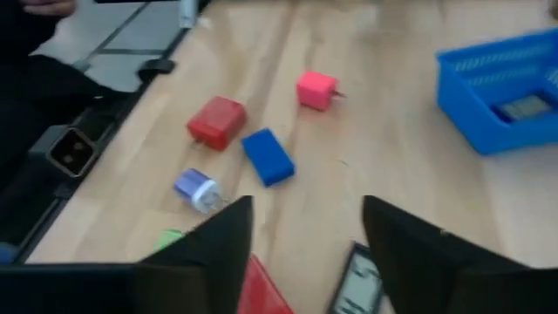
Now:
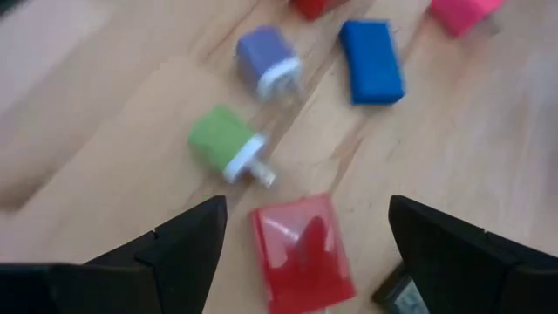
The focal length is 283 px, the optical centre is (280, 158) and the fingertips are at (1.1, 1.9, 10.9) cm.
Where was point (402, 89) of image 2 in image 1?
[292, 163]
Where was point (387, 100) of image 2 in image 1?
[287, 174]
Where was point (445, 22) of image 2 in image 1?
[311, 106]
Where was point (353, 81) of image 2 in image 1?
[259, 173]
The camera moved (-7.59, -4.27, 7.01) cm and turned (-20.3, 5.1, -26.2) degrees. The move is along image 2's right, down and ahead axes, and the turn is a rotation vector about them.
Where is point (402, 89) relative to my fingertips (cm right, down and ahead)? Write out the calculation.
Match in image 1: (292, 163)
Lens distortion: small
Corrected for the turn = (292, 163) rotated by (20.3, -5.1, 26.2) degrees = (287, 62)
Shift in x = 287 - 402 = -115 px
Pixels from centre = 287 - 280 = 7 px
Depth = (focal length * move right - pixels from centre * move ahead) / shift = (283 * (-7.59) - 7 * 7.01) / (-115) = (-2147.97 - 49.07) / (-115) = -2197.04 / (-115) = 19.1 cm
Right of the camera = (x - centre x) * depth / focal length = (402 - 280) * 19.1 / 283 = 8.2 cm
Down from the camera = (y - centre y) * depth / focal length = (89 - 158) * 19.1 / 283 = -4.7 cm
From the fingertips = (right, down, depth) - fingertips = (8.2, -4.7, 19.1) - (1.1, 1.9, 10.9) = (7.1, -6.6, 8.2) cm
Between the fingers? no
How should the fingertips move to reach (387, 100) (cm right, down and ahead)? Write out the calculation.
Match in image 1: (287, 174)
Lens distortion: small
Corrected for the turn = (287, 174) rotated by (20.3, -5.1, 26.2) degrees = (278, 70)
Shift in x = 278 - 387 = -109 px
Pixels from centre = 278 - 280 = -2 px
Depth = (focal length * move right - pixels from centre * move ahead) / shift = (283 * (-7.59) - (-2) * 7.01) / (-109) = (-2147.97 - (-14.02)) / (-109) = -2133.95 / (-109) = 19.6 cm
Right of the camera = (x - centre x) * depth / focal length = (387 - 280) * 19.6 / 283 = 7.4 cm
Down from the camera = (y - centre y) * depth / focal length = (100 - 158) * 19.6 / 283 = -4.0 cm
From the fingertips = (right, down, depth) - fingertips = (7.4, -4.0, 19.6) - (1.1, 1.9, 10.9) = (6.3, -5.9, 8.7) cm
Between the fingers? no
